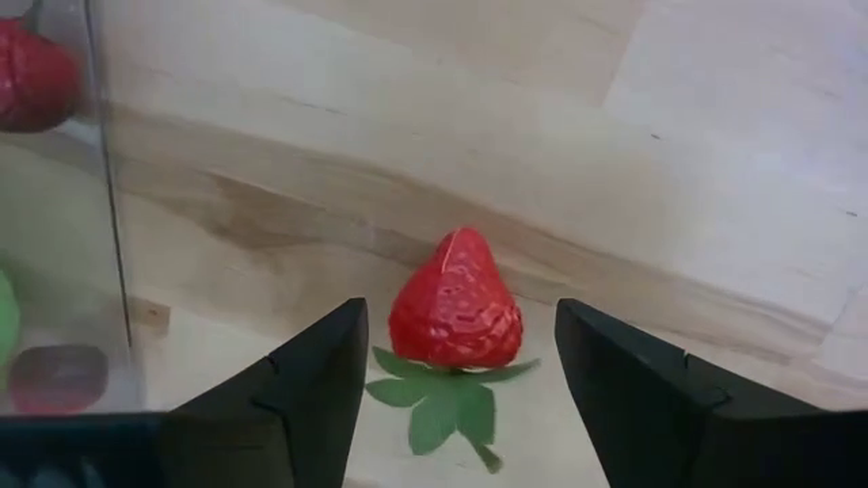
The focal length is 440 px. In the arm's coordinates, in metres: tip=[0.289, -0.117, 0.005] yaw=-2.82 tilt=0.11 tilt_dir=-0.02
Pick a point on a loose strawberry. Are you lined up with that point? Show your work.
Loose strawberry: at (456, 305)
Spot straight below the gripper: (475, 317)
Error right in the image ≈ -0.004 m
Error up in the image ≈ 0.008 m
Image right, in the arm's axes = (cos(yaw), sin(yaw)) = (cos(-2.82), sin(-2.82)) = (-0.949, -0.316)
Image up, in the arm's axes = (-sin(yaw), cos(yaw)) = (0.316, -0.949)
Move = error right · image right + error up · image up = -0.004 · (-0.949, -0.316) + 0.008 · (0.316, -0.949) = (0.006, -0.006) m
Target = tip + move = (0.289, -0.117) + (0.006, -0.006) = (0.295, -0.123) m
Distance to move = √(0.006² + (-0.006)²) = 0.008 m
Lined up (within 0.02 m)? 0.008 < 0.02, so yes
